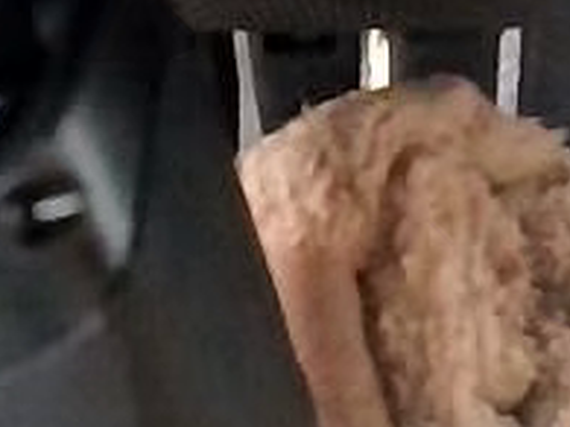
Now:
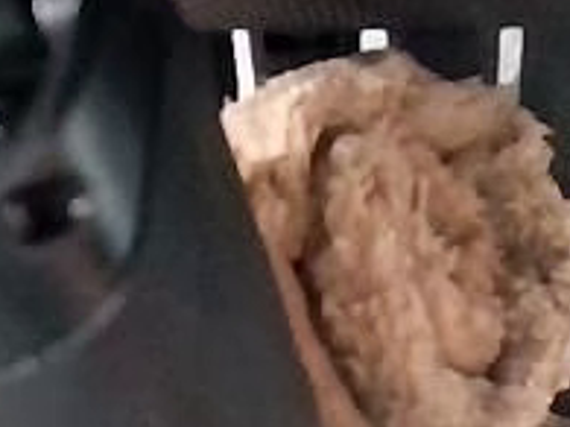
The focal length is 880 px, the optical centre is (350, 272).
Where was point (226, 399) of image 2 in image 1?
on the gripper
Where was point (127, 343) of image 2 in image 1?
on the gripper
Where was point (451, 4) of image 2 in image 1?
on the gripper
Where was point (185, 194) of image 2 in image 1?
on the gripper
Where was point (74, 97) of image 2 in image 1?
on the gripper
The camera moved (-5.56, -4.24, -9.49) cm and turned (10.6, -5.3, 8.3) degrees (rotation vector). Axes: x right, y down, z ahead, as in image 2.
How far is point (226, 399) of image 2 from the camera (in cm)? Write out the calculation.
Match in image 1: it moves with the camera, so can't triangulate
Depth by eye ≈ 6.8 cm
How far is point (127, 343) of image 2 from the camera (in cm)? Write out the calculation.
Match in image 1: it moves with the camera, so can't triangulate
Depth by eye ≈ 5.9 cm
